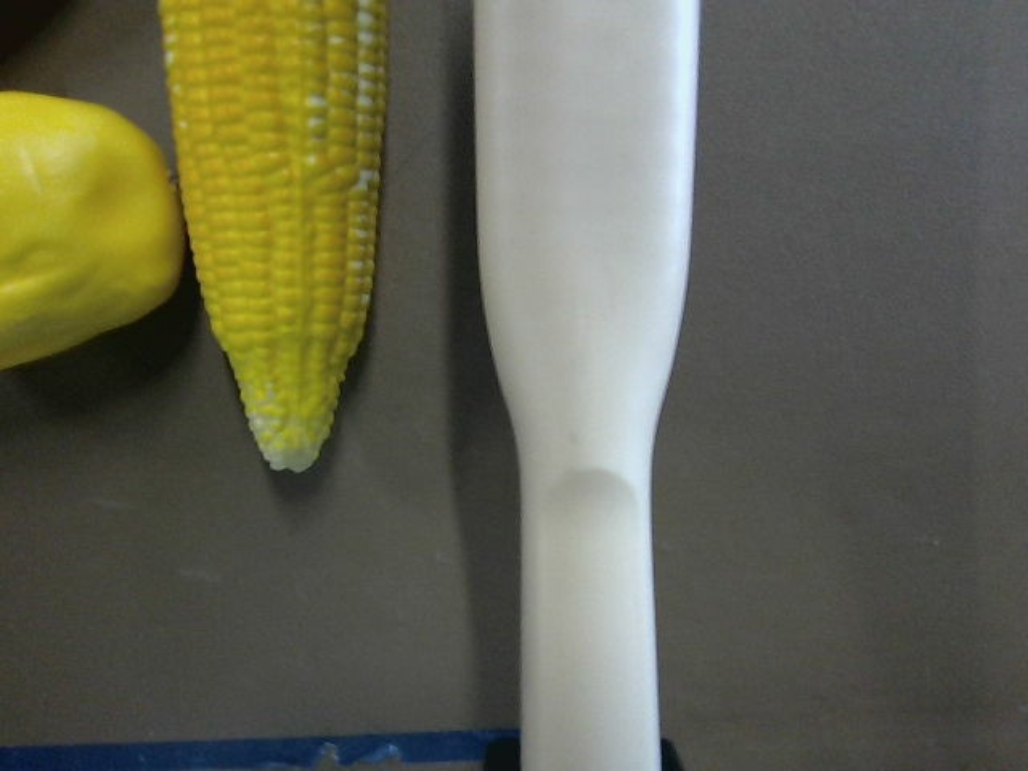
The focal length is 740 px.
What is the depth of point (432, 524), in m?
0.220
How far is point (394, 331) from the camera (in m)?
0.212
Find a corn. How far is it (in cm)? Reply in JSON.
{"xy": [277, 81], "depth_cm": 16.1}
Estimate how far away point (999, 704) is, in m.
0.220
